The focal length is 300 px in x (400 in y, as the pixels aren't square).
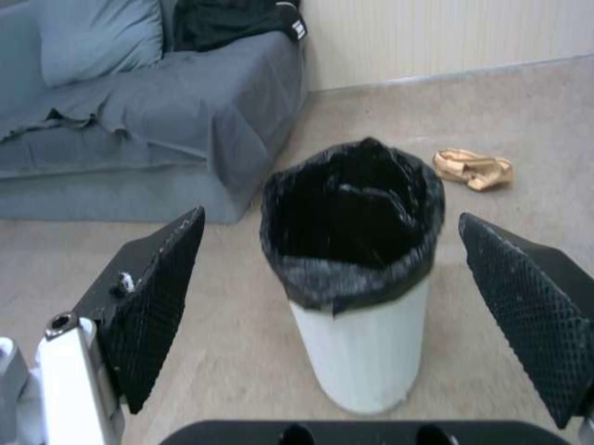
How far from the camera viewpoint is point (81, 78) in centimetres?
126.2

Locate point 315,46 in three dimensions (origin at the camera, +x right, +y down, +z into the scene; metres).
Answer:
(0.086, -0.600, 1.335)

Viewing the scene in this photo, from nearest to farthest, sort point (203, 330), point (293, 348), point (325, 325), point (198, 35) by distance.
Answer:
1. point (325, 325)
2. point (293, 348)
3. point (203, 330)
4. point (198, 35)

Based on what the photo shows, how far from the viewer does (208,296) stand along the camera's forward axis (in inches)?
29.53

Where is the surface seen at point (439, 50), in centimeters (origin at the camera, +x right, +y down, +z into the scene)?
(57.4, -53.0, 120.8)

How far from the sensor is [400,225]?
495mm

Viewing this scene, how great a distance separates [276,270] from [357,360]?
140mm

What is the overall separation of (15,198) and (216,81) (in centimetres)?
103.6

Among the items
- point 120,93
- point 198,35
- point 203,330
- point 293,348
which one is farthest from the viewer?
point 198,35

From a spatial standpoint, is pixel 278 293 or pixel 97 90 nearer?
pixel 278 293

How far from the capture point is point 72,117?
2.893 ft

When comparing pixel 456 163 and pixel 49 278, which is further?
pixel 49 278

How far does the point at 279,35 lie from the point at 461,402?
977 millimetres

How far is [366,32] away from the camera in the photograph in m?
1.253

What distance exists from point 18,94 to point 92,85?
526 millimetres

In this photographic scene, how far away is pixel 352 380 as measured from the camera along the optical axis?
0.426 meters

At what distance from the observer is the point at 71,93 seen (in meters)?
1.146

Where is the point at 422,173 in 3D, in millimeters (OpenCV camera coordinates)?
(172, -54, 413)

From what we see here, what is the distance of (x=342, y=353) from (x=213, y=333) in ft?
1.225

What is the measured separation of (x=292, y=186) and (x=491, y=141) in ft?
2.355

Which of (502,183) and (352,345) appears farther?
(502,183)

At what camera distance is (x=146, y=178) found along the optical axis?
0.928 m

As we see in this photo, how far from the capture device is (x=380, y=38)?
4.097 feet
